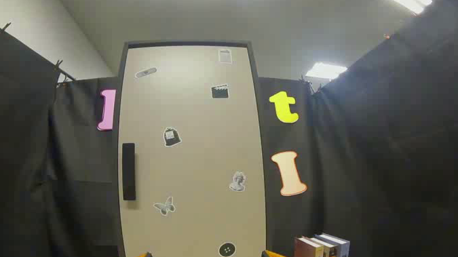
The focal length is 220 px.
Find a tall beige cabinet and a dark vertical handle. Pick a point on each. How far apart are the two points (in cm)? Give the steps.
Tall beige cabinet: pixel (191, 180), depth ~ 49.5 cm
Dark vertical handle: pixel (128, 171), depth ~ 46.8 cm
Offset across the image ~ 13.9 cm
Depth offset = 49.5 - 46.8 = 2.7 cm
Total distance = sqrt(offset across the image**2 + depth offset**2) = sqrt(13.9**2 + 2.7**2) = 14.2 cm
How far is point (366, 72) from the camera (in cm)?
80.7
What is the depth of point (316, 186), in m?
1.282
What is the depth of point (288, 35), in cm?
210.4
